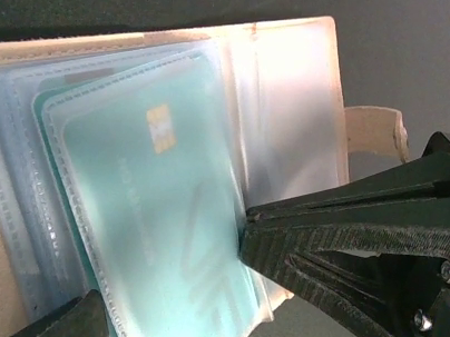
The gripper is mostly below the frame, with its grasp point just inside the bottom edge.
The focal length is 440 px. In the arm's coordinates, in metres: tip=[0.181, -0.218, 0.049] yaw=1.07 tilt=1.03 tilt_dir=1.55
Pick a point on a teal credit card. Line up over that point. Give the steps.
Teal credit card: at (139, 139)
Where the gripper would land: (173, 294)
Gap right in the image ≈ -0.011 m
Gap up in the image ≈ 0.041 m
Image right, in the arm's axes = (cos(yaw), sin(yaw)) = (cos(1.07), sin(1.07)) = (0.480, 0.877)
Image up, in the arm's axes = (-sin(yaw), cos(yaw)) = (-0.877, 0.480)
Move = gap right * image right + gap up * image up = -0.011 * (0.480, 0.877) + 0.041 * (-0.877, 0.480) = (-0.041, 0.010) m
Goal = tip + move = (0.181, -0.218) + (-0.041, 0.010) = (0.140, -0.208) m
Length of the move = sqrt((-0.041)^2 + 0.010^2) = 0.042 m
Lined up before moving (within 0.02 m)? 0.042 >= 0.02, so no
